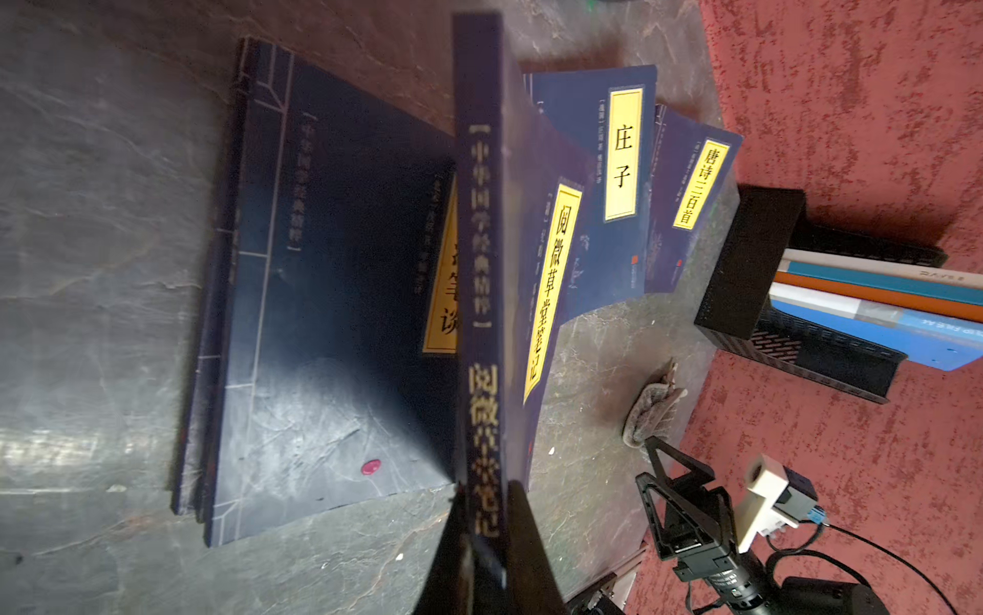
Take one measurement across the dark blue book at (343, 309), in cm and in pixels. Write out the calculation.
Real size ≈ 18.3 cm
Edge pixels: (325, 509), (363, 91)
Size in the image = √((363 − 325)² + (509 − 91)²) = 420 px
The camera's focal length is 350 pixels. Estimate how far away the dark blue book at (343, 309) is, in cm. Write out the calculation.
Distance from the camera = focal length × real size ÷ size in the image = 350 × 18.3 ÷ 420 = 15.2 cm
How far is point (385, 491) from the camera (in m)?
0.196
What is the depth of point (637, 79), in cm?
26.9
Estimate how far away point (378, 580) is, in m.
0.259
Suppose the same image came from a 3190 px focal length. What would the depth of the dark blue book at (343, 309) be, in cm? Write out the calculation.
Distance from the camera = focal length × real size ÷ size in the image = 3190 × 18.3 ÷ 420 = 139.0 cm
